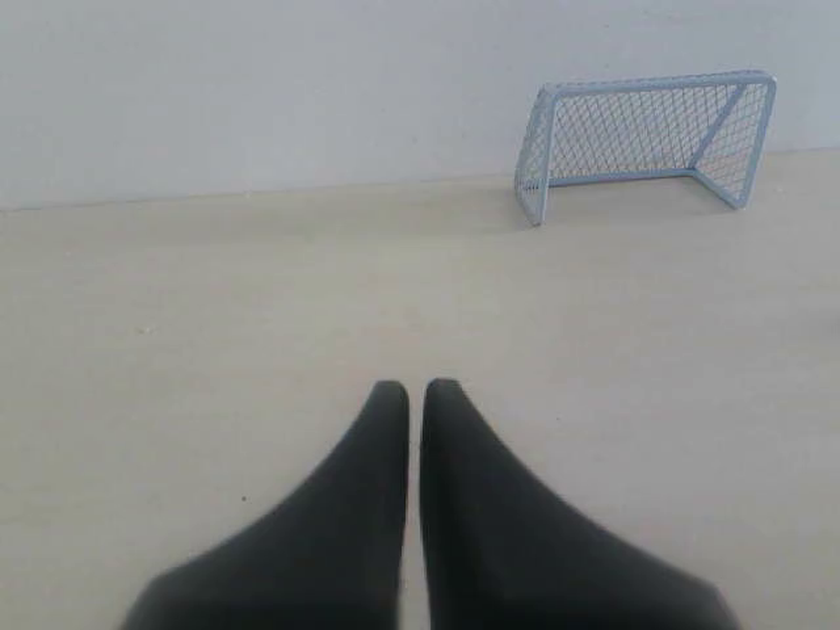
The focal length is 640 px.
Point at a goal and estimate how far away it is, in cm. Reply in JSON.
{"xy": [646, 142], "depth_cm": 66.8}
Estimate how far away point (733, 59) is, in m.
0.677
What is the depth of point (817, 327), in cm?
44.9
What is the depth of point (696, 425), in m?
0.377
